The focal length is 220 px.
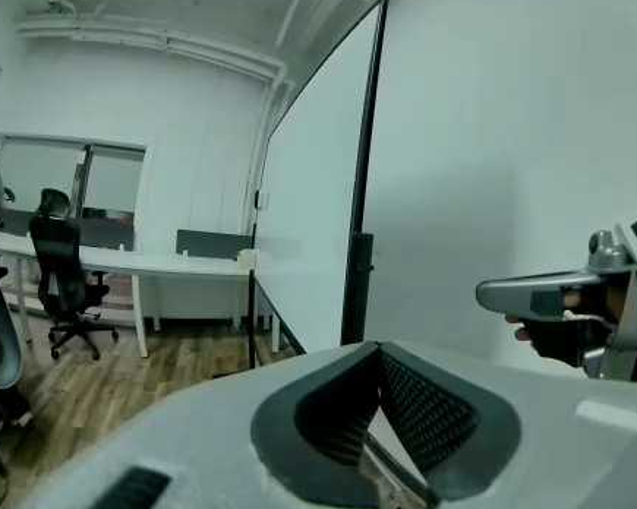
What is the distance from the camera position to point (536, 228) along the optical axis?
1.263 feet

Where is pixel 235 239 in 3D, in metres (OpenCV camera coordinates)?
(-0.821, -0.142, 2.203)

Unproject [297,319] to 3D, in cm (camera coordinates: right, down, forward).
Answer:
(-5.9, 17.8, 61.2)

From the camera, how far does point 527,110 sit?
1.210ft

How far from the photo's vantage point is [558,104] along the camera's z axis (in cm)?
28.3

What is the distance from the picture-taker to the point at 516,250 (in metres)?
0.439

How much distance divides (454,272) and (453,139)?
48.3 centimetres

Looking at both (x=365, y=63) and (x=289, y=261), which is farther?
(x=289, y=261)

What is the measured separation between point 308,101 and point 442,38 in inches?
29.38

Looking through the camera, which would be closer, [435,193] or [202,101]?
[435,193]

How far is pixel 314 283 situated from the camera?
1.668 ft

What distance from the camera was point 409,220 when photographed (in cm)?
82.3

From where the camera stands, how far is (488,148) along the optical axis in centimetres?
50.3

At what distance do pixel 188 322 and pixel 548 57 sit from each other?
3.150 m

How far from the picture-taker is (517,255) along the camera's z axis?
434 millimetres

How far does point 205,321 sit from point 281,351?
0.947 meters

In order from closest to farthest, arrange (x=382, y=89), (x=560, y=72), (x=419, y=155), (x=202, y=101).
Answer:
(x=560, y=72)
(x=419, y=155)
(x=382, y=89)
(x=202, y=101)

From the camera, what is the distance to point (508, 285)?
5.54 inches

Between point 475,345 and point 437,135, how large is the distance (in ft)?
2.541

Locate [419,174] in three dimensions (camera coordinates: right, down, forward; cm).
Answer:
(39.0, -32.0, 77.5)

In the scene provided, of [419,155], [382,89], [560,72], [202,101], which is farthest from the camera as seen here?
[202,101]

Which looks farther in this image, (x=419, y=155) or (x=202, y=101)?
(x=202, y=101)

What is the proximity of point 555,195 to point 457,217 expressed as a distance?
0.311 meters
